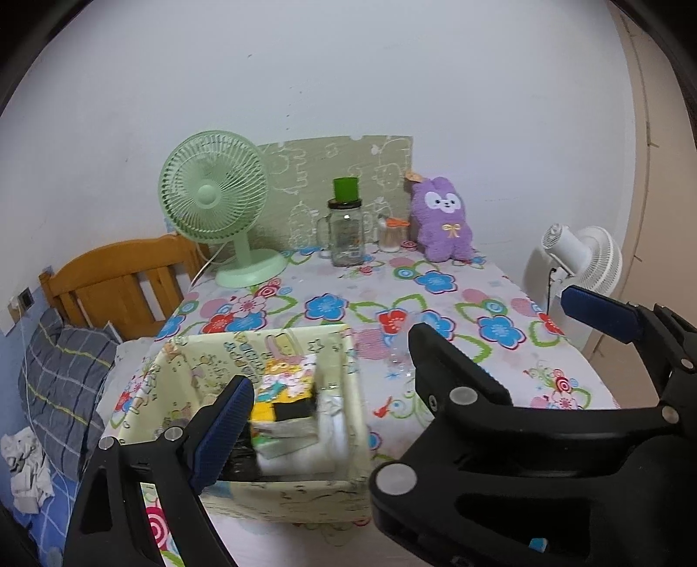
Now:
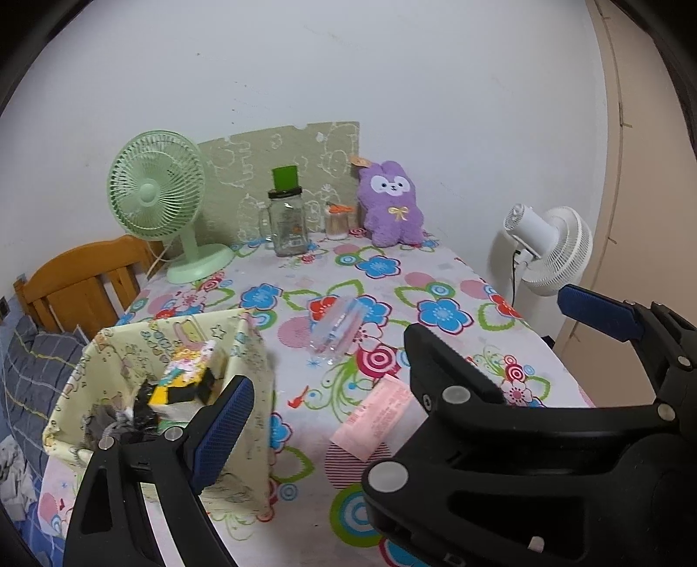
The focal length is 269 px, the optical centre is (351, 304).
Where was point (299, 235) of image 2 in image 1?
[357, 247]
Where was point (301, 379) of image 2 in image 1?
[383, 390]
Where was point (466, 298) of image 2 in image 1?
[518, 316]
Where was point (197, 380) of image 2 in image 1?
[307, 395]
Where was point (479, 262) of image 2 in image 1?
[518, 278]
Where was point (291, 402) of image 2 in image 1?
[376, 412]
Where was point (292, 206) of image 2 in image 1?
[349, 218]
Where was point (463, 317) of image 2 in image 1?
[517, 333]
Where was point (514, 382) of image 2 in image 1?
[563, 393]
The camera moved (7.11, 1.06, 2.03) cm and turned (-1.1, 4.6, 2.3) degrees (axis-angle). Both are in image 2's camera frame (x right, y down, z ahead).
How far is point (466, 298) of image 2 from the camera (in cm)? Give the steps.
In image 1: (518, 316)
Lens distortion: too large to triangulate
Estimated depth ≈ 39.5 cm
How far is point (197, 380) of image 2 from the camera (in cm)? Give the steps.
In image 1: (307, 395)
Lens distortion: too large to triangulate
Estimated depth ≈ 17.7 cm
